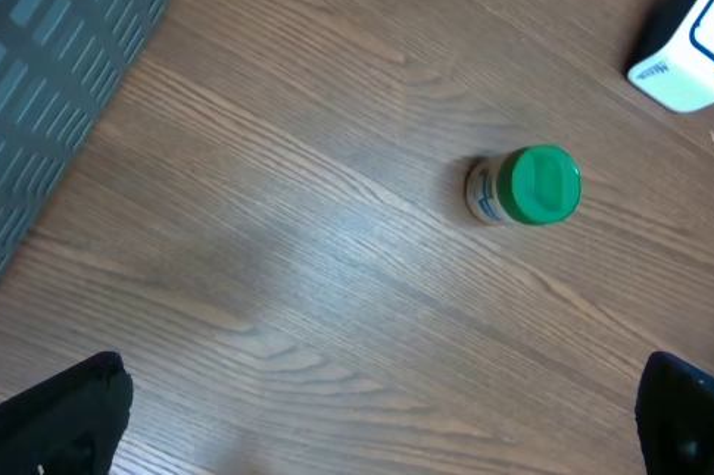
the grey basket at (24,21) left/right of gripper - left
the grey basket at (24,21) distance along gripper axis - 13.6 centimeters
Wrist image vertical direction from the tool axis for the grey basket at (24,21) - up
